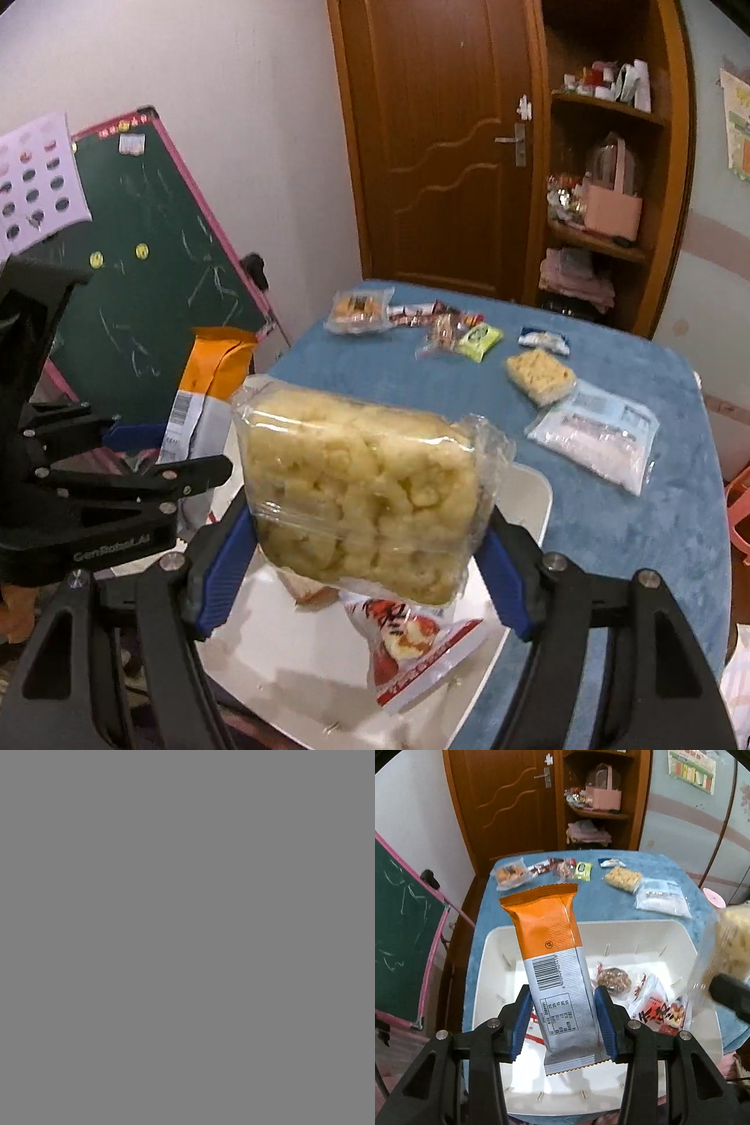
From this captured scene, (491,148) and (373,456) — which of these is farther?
(491,148)

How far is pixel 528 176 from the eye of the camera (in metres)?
1.22

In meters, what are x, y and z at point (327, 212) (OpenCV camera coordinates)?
(-0.208, -0.751, 1.483)

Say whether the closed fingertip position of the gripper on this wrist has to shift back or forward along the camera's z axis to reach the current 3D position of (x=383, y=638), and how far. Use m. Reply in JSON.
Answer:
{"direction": "forward", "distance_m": 0.060}

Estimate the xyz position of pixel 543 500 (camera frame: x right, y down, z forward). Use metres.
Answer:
(0.130, 0.094, 0.235)

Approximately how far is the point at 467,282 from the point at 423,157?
662 millimetres

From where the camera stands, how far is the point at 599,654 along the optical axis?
0.18 m

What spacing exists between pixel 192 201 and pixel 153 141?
203 millimetres

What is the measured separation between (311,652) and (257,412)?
0.824 feet

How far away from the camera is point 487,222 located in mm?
1454

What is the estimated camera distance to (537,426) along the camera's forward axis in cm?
37.9

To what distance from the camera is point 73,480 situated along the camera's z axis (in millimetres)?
98

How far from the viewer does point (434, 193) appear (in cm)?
147.8

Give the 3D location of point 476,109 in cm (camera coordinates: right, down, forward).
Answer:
(43.1, -111.9, 112.4)

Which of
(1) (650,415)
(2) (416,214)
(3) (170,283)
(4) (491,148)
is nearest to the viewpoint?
(1) (650,415)

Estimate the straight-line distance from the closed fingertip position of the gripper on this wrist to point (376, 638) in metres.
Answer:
0.15

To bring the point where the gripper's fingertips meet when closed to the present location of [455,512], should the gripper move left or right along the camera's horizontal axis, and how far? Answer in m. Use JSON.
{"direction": "right", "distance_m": 0.025}

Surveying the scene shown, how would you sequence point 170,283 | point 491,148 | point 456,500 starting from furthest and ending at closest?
point 491,148 → point 170,283 → point 456,500

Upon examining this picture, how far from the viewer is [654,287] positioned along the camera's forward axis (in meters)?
0.71

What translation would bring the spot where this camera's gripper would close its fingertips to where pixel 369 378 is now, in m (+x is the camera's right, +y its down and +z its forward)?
(-0.005, -0.039, 0.353)

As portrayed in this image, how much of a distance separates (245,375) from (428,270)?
5.505 ft

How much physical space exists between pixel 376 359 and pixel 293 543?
42.3 centimetres

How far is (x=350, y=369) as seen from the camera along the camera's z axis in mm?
500

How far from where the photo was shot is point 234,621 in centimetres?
23.8

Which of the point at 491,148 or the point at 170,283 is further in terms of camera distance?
the point at 491,148

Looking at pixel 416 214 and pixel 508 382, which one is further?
pixel 416 214

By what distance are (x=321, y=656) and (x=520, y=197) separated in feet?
5.34
